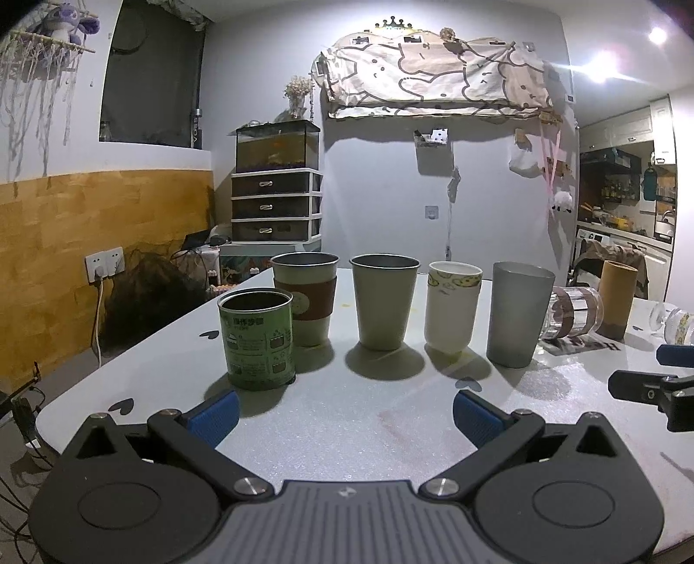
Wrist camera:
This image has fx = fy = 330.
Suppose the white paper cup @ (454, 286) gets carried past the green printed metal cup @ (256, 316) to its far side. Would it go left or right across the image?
left
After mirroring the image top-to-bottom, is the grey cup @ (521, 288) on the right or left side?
right
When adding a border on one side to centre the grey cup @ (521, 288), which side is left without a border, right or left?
left
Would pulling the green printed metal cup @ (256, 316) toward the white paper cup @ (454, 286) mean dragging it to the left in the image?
no
